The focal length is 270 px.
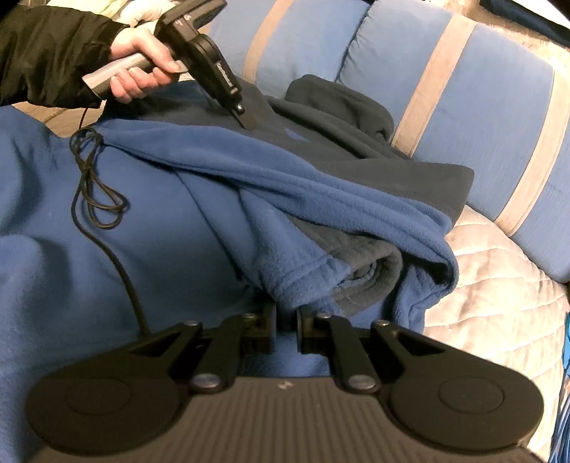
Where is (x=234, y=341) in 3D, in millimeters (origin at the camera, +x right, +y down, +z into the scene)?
(-15, 30, 74)

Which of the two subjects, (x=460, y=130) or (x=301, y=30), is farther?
(x=301, y=30)

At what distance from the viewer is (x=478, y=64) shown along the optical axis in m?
0.260

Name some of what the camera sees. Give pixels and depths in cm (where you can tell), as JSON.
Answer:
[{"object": "striped blue sofa cushions", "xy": [463, 88], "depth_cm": 29.1}, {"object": "fleece jacket", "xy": [285, 185]}, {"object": "loose black cable", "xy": [96, 185]}]

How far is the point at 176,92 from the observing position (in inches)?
13.44

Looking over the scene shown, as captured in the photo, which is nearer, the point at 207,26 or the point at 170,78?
the point at 170,78

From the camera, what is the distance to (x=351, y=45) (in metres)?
0.391

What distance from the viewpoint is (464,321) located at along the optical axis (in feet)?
0.658

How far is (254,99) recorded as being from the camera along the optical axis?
0.373m

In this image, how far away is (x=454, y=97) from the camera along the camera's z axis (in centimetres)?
30.6

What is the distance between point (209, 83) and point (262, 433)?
0.986ft

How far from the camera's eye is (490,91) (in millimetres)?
264

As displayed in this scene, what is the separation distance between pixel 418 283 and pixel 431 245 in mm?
32

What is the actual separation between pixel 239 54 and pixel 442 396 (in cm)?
64.6

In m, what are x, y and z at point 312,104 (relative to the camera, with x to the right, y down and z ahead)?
(0.043, -0.228, 0.398)

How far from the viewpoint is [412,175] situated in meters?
0.242

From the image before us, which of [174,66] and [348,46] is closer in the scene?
[174,66]

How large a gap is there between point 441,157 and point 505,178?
11.4 cm
